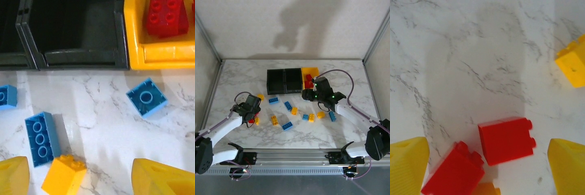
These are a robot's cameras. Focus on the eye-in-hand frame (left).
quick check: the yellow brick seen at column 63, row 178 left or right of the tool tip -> Left.
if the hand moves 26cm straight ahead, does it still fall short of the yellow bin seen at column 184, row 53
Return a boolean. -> False
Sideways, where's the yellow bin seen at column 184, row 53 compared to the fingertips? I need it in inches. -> Right 3.9in.
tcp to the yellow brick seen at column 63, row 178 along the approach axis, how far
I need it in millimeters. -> About 94mm.
